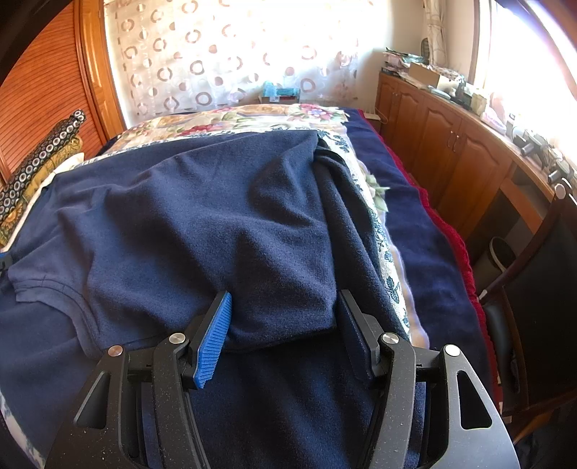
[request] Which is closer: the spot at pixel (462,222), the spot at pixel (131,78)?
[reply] spot at pixel (462,222)
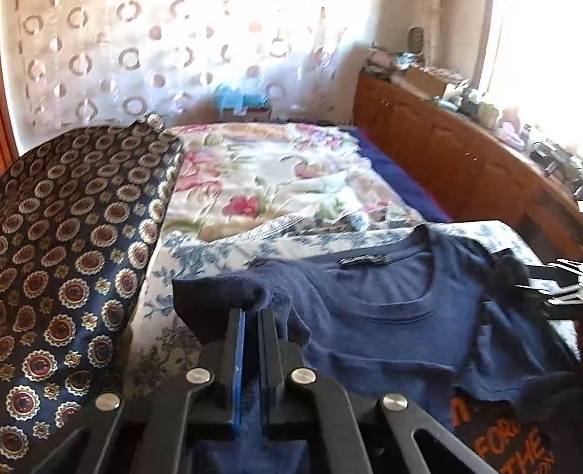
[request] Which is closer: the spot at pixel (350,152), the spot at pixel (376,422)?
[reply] spot at pixel (376,422)
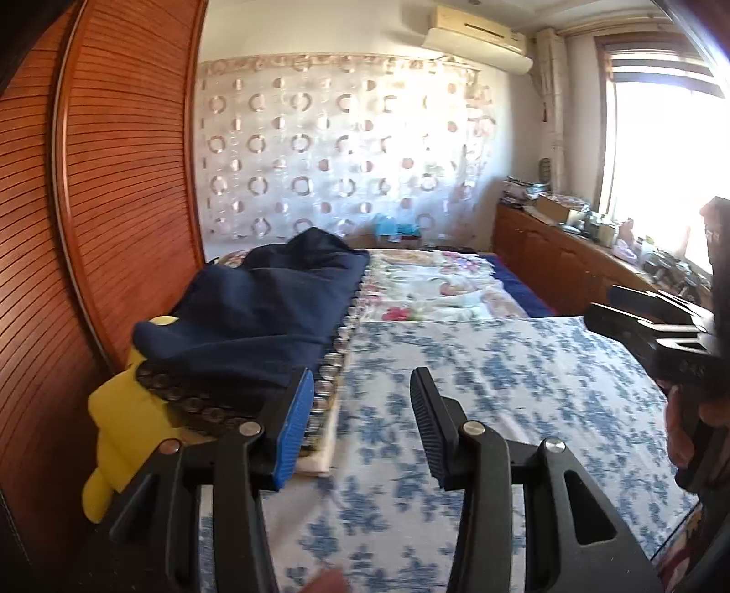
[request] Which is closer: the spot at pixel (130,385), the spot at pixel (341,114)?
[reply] spot at pixel (130,385)
